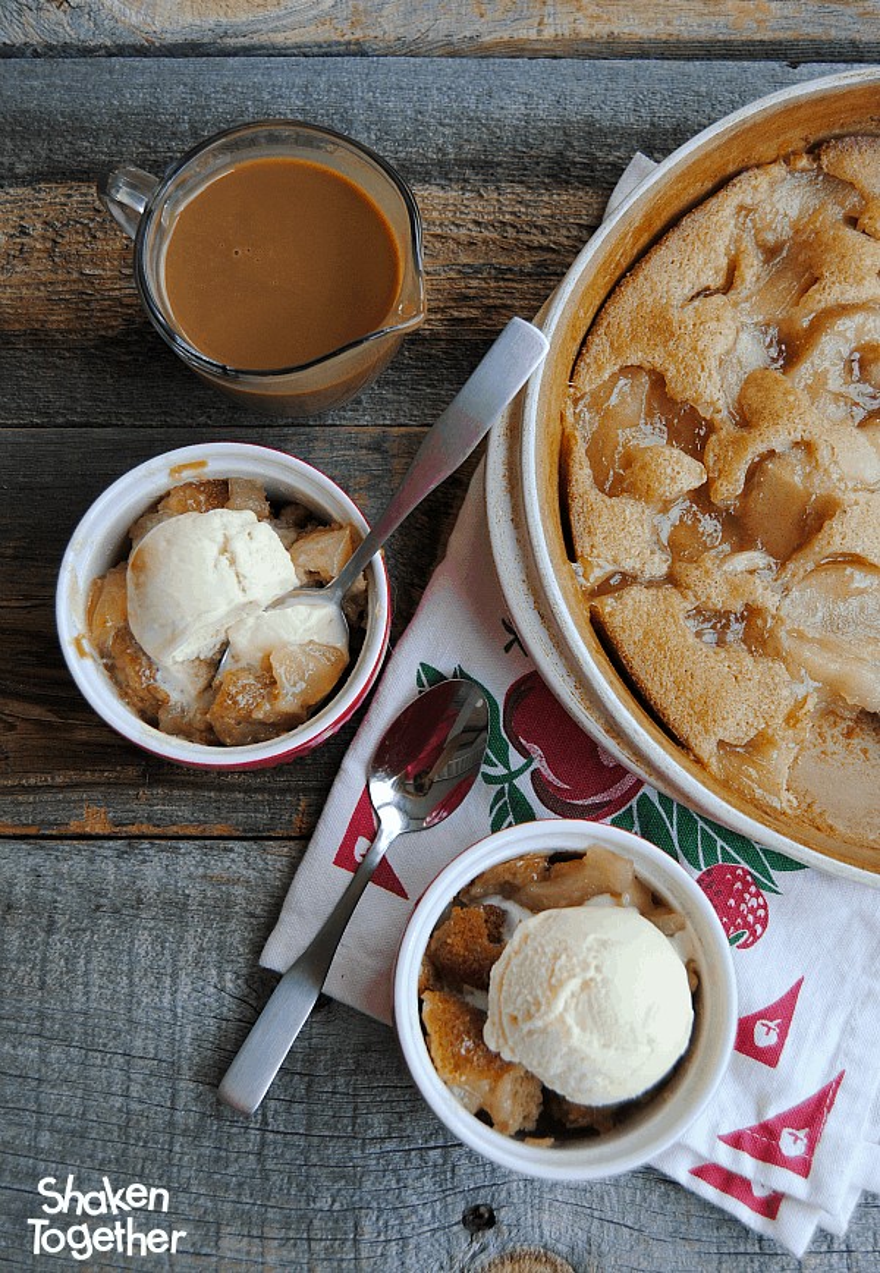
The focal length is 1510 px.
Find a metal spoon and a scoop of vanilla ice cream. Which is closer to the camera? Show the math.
Metal spoon: at (399, 805), depth: about 47.8 cm
Scoop of vanilla ice cream: at (590, 1002), depth: about 42.3 cm
Depths: 42.3 < 47.8
Closer to the camera: scoop of vanilla ice cream
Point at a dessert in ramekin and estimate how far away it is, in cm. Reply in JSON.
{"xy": [562, 1002], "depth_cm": 42.2}
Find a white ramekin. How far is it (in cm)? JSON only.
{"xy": [682, 1083], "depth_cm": 43.4}
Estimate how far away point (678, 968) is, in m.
0.435
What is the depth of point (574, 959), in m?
0.424
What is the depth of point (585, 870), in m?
0.449
